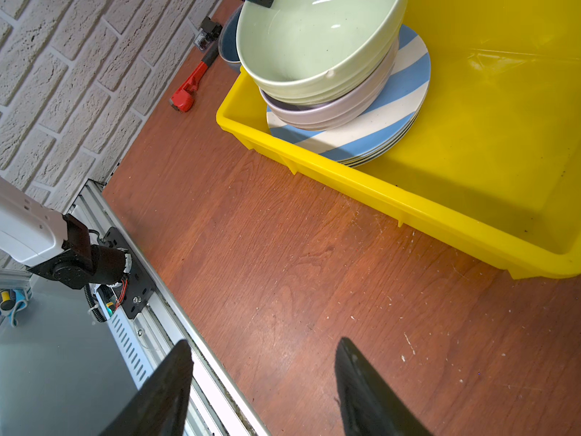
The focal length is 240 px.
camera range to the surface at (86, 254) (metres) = 0.360
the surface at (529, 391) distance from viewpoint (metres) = 0.232
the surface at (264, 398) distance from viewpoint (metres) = 0.302
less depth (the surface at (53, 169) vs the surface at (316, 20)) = surface at (316, 20)
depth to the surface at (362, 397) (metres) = 0.074
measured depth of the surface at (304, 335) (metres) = 0.306
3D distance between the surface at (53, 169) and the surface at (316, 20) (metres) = 0.667
